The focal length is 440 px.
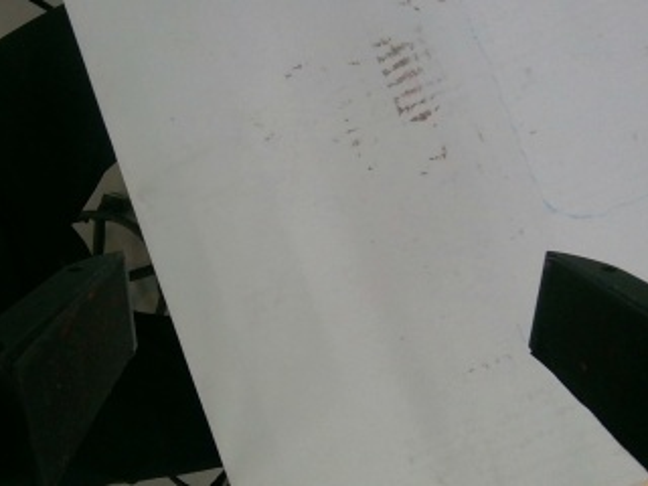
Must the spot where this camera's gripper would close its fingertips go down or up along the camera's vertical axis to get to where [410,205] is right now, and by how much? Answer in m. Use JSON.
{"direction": "up", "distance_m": 0.035}

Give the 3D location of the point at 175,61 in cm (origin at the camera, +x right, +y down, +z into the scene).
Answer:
(-12.1, -14.7, 34.7)

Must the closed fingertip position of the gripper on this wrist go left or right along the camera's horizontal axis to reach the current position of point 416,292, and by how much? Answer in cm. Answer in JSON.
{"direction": "right", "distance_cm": 7.0}

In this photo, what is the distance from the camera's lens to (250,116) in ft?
1.135

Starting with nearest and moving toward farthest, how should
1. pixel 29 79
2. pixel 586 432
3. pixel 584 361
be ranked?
pixel 584 361 → pixel 586 432 → pixel 29 79

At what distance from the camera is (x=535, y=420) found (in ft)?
1.124

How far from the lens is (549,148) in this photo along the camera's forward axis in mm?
346

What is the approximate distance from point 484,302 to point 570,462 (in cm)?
13.4

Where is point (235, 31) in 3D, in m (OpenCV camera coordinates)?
(-0.071, -0.170, 0.348)

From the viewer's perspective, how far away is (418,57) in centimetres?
34.7

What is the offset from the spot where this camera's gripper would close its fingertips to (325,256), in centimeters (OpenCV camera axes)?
(0.0, 0.4, 23.1)

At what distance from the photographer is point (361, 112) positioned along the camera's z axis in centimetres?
34.6

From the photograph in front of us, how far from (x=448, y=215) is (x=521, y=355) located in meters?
0.119

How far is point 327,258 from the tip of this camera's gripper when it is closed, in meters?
0.231

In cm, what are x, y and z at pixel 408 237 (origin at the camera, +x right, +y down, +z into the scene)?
(6.4, -0.4, 34.5)

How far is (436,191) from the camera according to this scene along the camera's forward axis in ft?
1.133

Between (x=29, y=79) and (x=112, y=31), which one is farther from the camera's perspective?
(x=29, y=79)

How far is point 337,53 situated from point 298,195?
0.381 ft

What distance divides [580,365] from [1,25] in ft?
4.594

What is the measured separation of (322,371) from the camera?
0.342 metres

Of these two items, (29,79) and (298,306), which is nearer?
(298,306)

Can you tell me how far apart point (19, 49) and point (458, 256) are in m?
0.509

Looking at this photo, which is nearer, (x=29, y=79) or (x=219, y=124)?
(x=219, y=124)

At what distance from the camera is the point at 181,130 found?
0.346 m

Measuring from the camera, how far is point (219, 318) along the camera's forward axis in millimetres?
342

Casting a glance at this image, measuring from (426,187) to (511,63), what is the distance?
11.5 cm

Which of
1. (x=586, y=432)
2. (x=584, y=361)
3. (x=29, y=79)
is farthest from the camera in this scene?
(x=29, y=79)
